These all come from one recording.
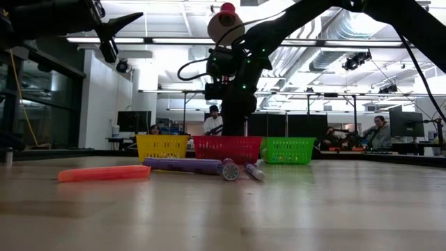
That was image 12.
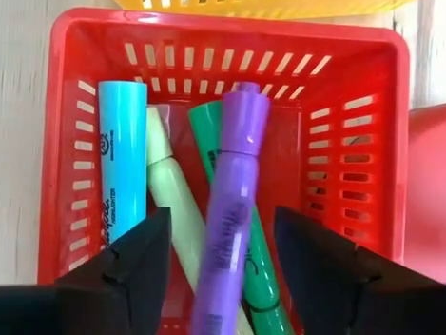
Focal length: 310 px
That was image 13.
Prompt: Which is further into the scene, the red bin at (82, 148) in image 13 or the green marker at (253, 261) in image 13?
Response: the green marker

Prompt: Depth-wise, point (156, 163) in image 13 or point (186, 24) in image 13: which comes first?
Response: point (186, 24) in image 13

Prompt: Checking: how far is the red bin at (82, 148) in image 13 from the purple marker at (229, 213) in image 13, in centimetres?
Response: approximately 5.9cm

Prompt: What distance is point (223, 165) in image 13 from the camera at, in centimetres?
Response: approximately 12.2cm

